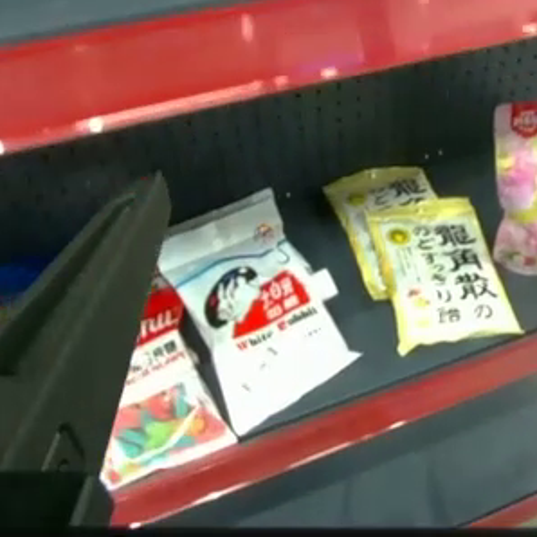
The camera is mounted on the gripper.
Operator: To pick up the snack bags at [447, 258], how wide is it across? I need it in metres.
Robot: 0.120 metres
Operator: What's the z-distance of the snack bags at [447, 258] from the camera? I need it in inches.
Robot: 25.6 inches
